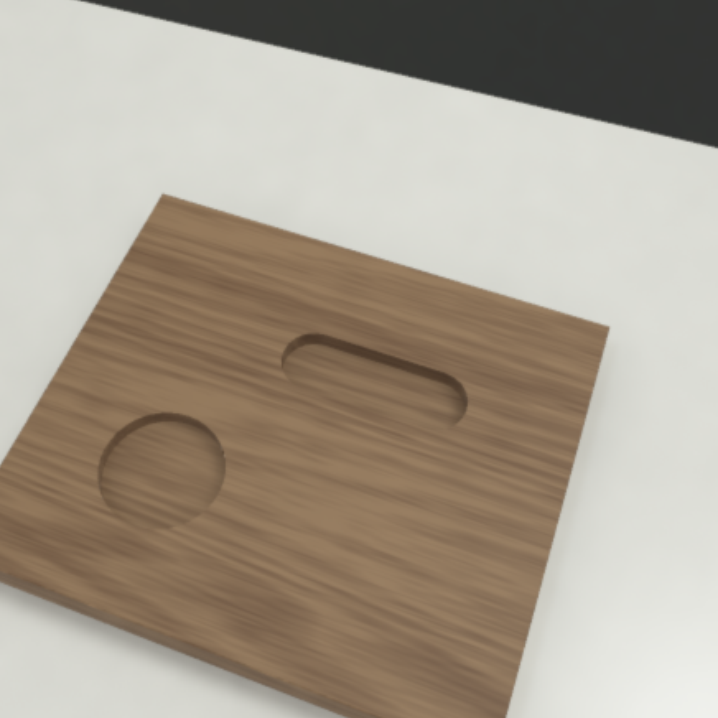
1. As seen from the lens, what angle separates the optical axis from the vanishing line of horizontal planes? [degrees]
59°
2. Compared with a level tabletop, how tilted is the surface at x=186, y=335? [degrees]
0°
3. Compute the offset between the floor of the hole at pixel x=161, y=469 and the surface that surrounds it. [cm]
0.7 cm
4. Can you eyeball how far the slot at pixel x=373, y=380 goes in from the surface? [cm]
0.8 cm
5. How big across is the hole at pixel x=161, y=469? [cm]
4.4 cm
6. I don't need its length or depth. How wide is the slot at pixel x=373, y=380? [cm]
2.4 cm
